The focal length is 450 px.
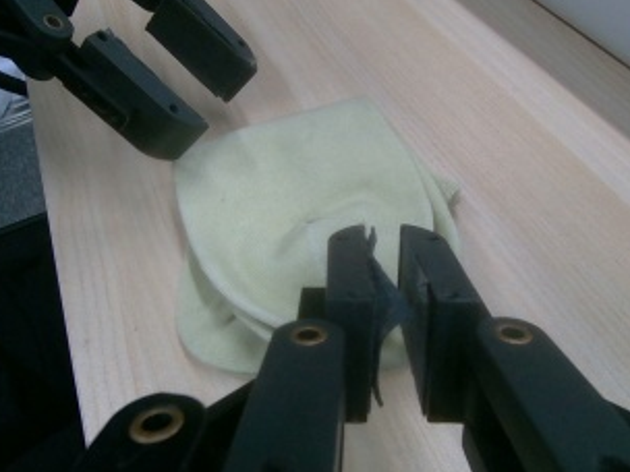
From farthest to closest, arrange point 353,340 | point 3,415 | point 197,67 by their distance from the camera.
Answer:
point 3,415 > point 197,67 > point 353,340

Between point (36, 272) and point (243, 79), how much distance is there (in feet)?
0.647

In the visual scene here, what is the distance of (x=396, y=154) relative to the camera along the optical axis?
152 millimetres

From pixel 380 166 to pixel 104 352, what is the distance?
107 mm

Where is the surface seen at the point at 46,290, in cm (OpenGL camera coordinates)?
(-15.9, -3.3, -27.6)

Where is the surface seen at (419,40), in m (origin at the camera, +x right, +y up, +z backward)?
(0.051, 0.095, -0.213)

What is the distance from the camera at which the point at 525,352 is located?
0.197 feet

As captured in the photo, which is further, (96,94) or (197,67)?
(197,67)

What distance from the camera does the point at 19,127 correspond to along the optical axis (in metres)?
1.148

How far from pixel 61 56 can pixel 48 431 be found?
7.68 inches

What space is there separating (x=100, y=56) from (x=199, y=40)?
0.158ft

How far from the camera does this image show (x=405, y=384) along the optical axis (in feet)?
0.408

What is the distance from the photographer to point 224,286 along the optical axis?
14.1 cm

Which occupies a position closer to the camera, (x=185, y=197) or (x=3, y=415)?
(x=185, y=197)

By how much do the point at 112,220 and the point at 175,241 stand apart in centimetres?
2.8

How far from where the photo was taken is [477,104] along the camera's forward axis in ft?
0.613

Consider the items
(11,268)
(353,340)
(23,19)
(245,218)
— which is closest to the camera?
(353,340)

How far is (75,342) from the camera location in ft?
0.489

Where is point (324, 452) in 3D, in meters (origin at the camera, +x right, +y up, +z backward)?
(0.001, -0.023, -0.047)

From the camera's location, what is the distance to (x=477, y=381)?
65 millimetres

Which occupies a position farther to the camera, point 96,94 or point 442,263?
point 96,94

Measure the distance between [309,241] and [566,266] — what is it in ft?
0.282

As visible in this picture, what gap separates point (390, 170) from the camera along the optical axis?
0.146 m
